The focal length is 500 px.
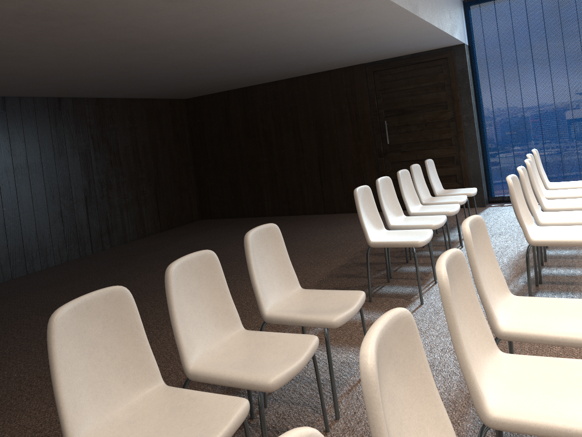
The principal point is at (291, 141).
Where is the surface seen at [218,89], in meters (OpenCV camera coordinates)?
(-1.33, -0.96, 9.12)

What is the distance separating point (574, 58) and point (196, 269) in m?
6.60

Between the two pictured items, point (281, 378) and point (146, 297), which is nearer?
point (281, 378)

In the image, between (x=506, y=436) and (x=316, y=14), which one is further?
(x=316, y=14)

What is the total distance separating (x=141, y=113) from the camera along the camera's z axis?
8998 millimetres

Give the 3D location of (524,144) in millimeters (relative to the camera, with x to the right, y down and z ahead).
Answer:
(3433, 41, 7330)

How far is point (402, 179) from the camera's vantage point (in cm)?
529

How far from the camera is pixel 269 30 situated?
4.90m

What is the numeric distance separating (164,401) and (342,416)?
99cm

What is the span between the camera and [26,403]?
299 centimetres

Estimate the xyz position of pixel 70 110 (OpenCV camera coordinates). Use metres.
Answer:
(-3.42, -0.48, 7.72)

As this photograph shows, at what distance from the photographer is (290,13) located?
4347mm

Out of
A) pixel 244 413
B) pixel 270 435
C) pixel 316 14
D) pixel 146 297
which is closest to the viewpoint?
pixel 244 413

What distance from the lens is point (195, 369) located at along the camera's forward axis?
6.77 feet

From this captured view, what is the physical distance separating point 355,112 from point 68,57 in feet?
15.5

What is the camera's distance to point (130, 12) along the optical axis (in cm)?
372

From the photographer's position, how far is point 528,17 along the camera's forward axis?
7.16 m

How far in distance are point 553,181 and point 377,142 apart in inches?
103

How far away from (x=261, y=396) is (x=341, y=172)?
669 cm

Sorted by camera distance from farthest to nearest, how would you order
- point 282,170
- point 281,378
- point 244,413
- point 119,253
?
point 282,170, point 119,253, point 281,378, point 244,413

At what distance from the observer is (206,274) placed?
239 cm

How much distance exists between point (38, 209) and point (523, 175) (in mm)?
6313

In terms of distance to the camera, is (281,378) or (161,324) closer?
(281,378)
